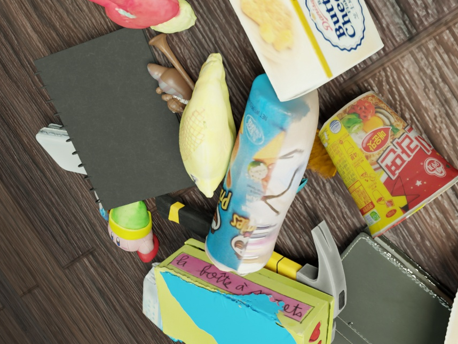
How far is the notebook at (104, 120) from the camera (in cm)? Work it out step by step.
Opposite edges: (87, 41), (148, 198)
Real size across the line of sight ~ 23.6 cm
Size in pixels = sqrt((148 - 87)**2 + (198 - 41)**2) = 168 px
Focal length ~ 490 px
Distance from the camera = focal length * real size / size in pixels = 490 * 23.6 / 168 = 68.8 cm
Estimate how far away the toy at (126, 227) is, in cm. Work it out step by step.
Opposite edges: (128, 204), (144, 262)
Real size across the line of sight ~ 10.3 cm
Size in pixels = sqrt((144 - 128)**2 + (262 - 204)**2) = 60 px
Distance from the camera = focal length * real size / size in pixels = 490 * 10.3 / 60 = 84.1 cm
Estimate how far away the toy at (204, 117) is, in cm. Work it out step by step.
Opposite edges: (221, 55), (191, 177)
Real size across the line of sight ~ 13.9 cm
Size in pixels = sqrt((221 - 191)**2 + (177 - 55)**2) = 126 px
Distance from the camera = focal length * real size / size in pixels = 490 * 13.9 / 126 = 54.1 cm
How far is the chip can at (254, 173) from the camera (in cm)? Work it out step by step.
Opposite edges: (289, 100), (238, 274)
Real size across the line of sight ~ 19.0 cm
Size in pixels = sqrt((289 - 238)**2 + (274 - 100)**2) = 181 px
Distance from the camera = focal length * real size / size in pixels = 490 * 19.0 / 181 = 51.4 cm
